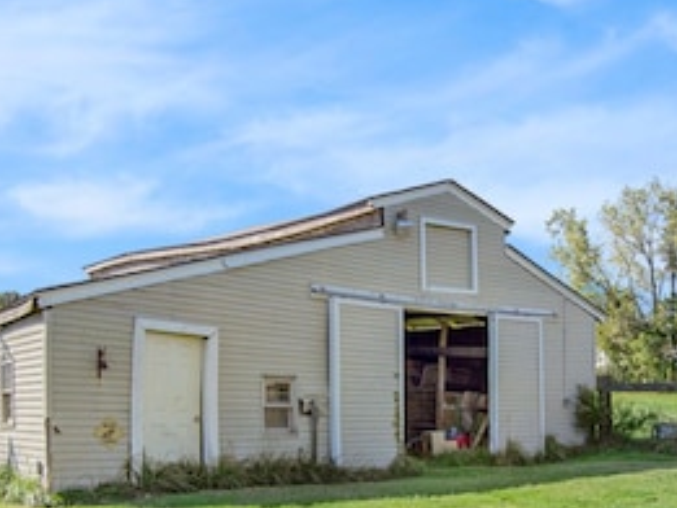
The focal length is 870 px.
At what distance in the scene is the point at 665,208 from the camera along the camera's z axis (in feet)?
125

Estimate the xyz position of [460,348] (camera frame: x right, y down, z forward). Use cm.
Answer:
(226, 176, 1585)

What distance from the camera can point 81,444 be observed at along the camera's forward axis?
10.7 m

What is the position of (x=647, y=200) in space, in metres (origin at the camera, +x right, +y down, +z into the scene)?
(13.93, -2.35, 38.57)

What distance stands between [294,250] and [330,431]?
2728 millimetres

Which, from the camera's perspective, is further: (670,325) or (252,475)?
(670,325)

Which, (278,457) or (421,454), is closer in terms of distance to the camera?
(278,457)

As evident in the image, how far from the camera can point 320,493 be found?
10245mm

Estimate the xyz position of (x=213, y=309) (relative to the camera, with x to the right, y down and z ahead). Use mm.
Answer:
(-1659, 785, 12023)

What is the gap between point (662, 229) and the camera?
3816 cm

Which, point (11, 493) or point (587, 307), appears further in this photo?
point (587, 307)

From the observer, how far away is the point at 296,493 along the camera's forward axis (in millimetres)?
10285

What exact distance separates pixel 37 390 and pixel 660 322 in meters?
31.9

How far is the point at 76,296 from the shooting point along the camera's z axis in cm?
1082

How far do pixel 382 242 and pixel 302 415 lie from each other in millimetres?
3127

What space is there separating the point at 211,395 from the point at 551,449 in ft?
21.8

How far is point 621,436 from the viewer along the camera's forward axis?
16177 mm

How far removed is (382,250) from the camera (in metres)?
14.0

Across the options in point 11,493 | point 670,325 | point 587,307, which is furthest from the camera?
point 670,325

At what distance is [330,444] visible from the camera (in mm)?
12803

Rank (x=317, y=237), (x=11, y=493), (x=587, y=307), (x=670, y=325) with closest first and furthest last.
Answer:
(x=11, y=493) < (x=317, y=237) < (x=587, y=307) < (x=670, y=325)

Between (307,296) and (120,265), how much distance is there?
6.41 m

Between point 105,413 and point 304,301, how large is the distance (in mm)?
3383
